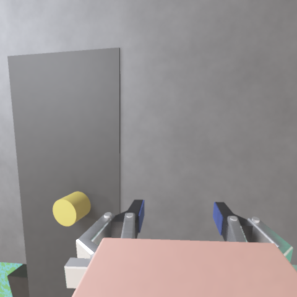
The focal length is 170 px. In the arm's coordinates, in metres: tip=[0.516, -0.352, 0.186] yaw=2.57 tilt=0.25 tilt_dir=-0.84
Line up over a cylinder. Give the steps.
Cylinder: pixel (71, 208)
Spot straight below the gripper: (195, 165)
Error right in the image: about -0.226 m
Error up in the image: about -0.093 m
Image right, in the arm's axes = (cos(yaw), sin(yaw)) = (cos(2.57), sin(2.57)) = (-0.841, 0.541)
Image up, in the arm's axes = (-sin(yaw), cos(yaw)) = (-0.541, -0.841)
Move = error right * image right + error up * image up = -0.226 * (-0.841, 0.541) + (-0.093) * (-0.541, -0.841) = (0.240, -0.044) m
Target = tip + move = (0.516, -0.352) + (0.240, -0.044) = (0.756, -0.396) m
Length of the move = sqrt(0.240^2 + (-0.044)^2) = 0.244 m
Lined up to begin with (within 0.02 m)? 0.244 >= 0.02, so no
